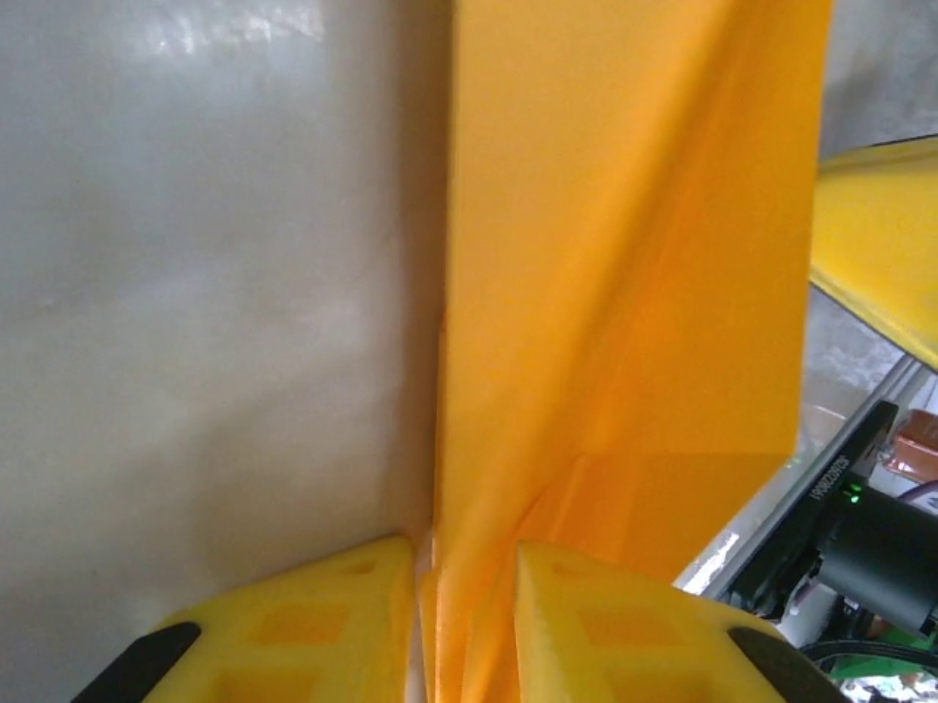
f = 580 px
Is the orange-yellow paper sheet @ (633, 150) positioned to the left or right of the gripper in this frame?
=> right
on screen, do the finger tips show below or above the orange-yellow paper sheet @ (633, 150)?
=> below
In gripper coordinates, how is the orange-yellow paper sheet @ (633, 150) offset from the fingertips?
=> right by 0.027 m; up by 0.061 m; forward by 0.027 m
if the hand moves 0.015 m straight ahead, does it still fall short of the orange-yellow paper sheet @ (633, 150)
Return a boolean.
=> true
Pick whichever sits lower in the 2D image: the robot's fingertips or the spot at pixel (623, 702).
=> the spot at pixel (623, 702)
